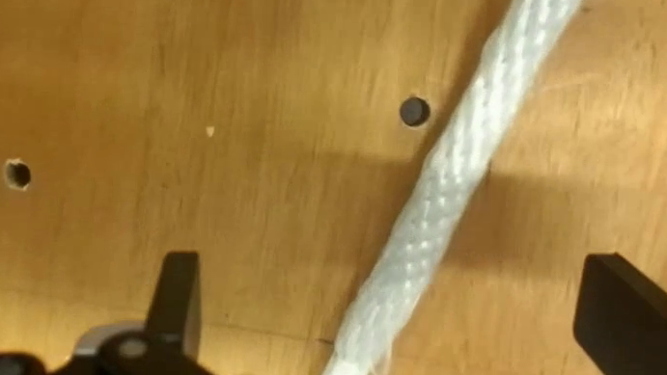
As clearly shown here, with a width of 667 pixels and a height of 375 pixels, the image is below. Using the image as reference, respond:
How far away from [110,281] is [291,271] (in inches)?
2.53

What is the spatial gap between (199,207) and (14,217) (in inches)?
2.60

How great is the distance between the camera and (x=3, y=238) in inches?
9.47

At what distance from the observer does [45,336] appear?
247mm

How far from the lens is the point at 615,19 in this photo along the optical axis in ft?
0.75

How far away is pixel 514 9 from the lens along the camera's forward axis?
0.683 ft

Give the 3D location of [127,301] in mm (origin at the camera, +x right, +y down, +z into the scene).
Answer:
(-73, 41, 245)

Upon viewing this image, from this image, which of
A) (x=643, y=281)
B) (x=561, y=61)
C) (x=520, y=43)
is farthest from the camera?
(x=561, y=61)

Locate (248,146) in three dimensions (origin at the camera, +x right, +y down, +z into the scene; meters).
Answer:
(-0.029, -0.014, 0.235)

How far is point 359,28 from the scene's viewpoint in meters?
0.23

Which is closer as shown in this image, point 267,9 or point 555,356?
point 267,9

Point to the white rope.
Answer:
(461,151)

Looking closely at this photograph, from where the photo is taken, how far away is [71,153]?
0.771 ft

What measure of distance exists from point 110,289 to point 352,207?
0.296ft

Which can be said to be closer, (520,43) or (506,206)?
(520,43)

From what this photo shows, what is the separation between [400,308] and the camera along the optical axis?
0.760 feet

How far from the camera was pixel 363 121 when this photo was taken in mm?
234

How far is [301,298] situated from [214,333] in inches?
1.33
